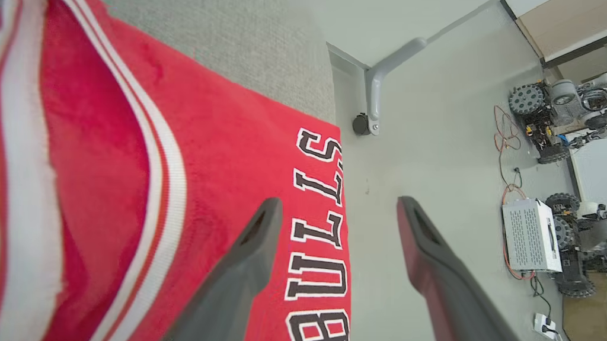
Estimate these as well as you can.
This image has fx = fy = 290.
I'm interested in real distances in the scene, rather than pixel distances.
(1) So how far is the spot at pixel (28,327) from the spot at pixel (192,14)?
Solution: I'd say 18 centimeters.
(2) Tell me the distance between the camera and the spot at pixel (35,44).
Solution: Estimated at 13 centimeters.
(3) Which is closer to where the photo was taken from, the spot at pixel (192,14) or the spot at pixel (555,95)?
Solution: The spot at pixel (192,14) is nearer.
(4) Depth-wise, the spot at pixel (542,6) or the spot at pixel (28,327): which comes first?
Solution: The spot at pixel (28,327) is nearer.
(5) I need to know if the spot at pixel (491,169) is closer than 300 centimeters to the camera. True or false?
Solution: True.
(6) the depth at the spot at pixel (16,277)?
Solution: Roughly 11 centimeters.
